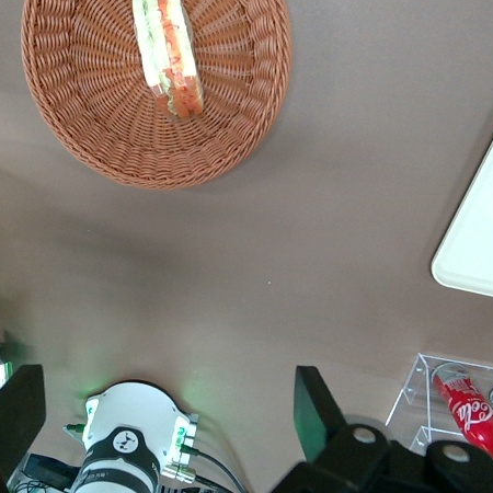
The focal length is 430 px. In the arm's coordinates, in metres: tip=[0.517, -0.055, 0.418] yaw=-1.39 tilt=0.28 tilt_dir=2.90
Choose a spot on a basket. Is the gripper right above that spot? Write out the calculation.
Basket: pixel (81, 99)
Spot straight below the gripper: (228, 152)
Error right in the picture ≈ -0.184 m
Error up in the picture ≈ 0.056 m
Picture right, in the arm's axes = (cos(yaw), sin(yaw)) = (cos(-1.39), sin(-1.39)) = (0.180, -0.984)
Picture up, in the arm's axes = (-sin(yaw), cos(yaw)) = (0.984, 0.180)
Move = error right × picture right + error up × picture up = -0.184 × (0.180, -0.984) + 0.056 × (0.984, 0.180) = (0.022, 0.191) m
Goal = tip + move = (0.517, -0.055) + (0.022, 0.191) = (0.539, 0.136) m
Length of the move = √(0.022² + 0.191²) = 0.192 m
Lined up (within 0.02 m)? 0.192 ≥ 0.02, so no
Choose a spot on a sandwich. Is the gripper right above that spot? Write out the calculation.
Sandwich: pixel (167, 45)
Spot straight below the gripper: (228, 152)
Error right in the picture ≈ -0.056 m
Error up in the picture ≈ 0.116 m
Picture right, in the arm's axes = (cos(yaw), sin(yaw)) = (cos(-1.39), sin(-1.39)) = (0.180, -0.984)
Picture up, in the arm's axes = (-sin(yaw), cos(yaw)) = (0.984, 0.180)
Move = error right × picture right + error up × picture up = -0.056 × (0.180, -0.984) + 0.116 × (0.984, 0.180) = (0.104, 0.076) m
Goal = tip + move = (0.517, -0.055) + (0.104, 0.076) = (0.621, 0.021) m
Length of the move = √(0.104² + 0.076²) = 0.129 m
Lined up (within 0.02 m)? 0.129 ≥ 0.02, so no
